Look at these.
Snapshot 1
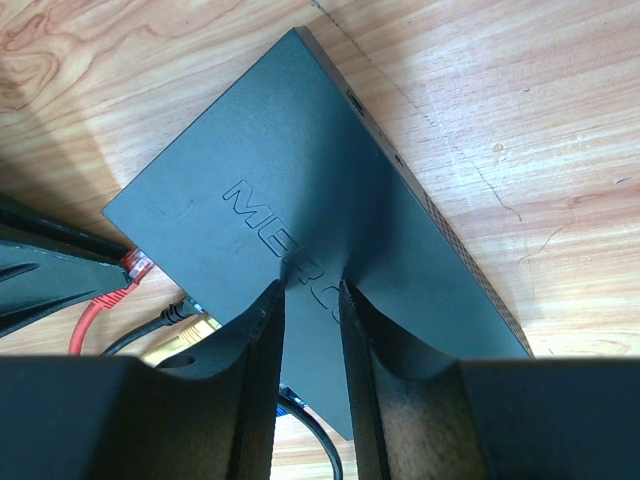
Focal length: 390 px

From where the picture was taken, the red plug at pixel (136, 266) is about 0.178 meters away.
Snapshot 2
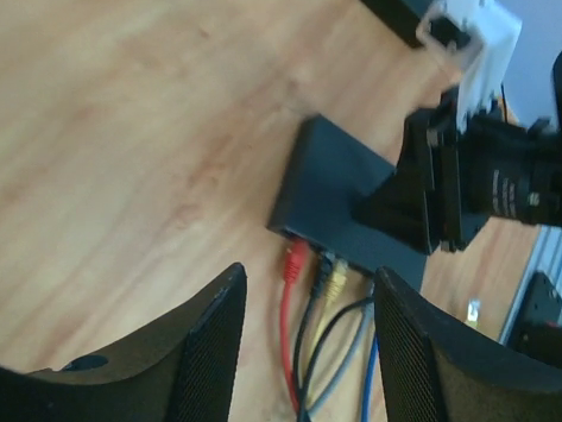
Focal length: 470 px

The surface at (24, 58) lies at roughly 0.285 meters from the camera.
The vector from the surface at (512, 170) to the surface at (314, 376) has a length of 0.220 meters.
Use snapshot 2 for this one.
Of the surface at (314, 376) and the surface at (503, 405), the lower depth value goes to the surface at (503, 405).
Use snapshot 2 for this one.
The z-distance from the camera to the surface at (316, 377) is 0.371 meters.
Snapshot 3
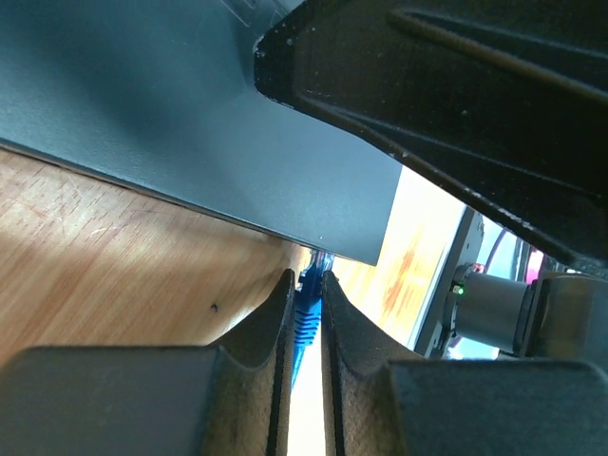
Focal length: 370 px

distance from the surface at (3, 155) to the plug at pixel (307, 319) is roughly 0.103 meters
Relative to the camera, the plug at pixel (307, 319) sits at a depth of 0.141 meters.
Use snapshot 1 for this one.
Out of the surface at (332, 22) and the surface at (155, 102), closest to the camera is the surface at (332, 22).
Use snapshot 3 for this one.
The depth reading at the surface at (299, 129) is 0.108 meters.
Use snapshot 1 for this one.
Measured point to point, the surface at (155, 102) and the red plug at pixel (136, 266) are 0.075 meters apart.
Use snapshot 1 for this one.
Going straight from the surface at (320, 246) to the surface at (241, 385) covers 0.081 meters.
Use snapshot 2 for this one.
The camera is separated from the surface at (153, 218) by 0.315 meters.
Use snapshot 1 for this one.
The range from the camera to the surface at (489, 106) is 0.133 meters.
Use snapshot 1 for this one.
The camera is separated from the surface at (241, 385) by 0.064 meters.
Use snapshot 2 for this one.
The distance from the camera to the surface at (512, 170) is 0.258 meters.
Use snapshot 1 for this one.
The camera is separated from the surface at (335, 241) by 0.139 meters.
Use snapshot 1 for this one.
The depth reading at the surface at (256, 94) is 0.117 meters.
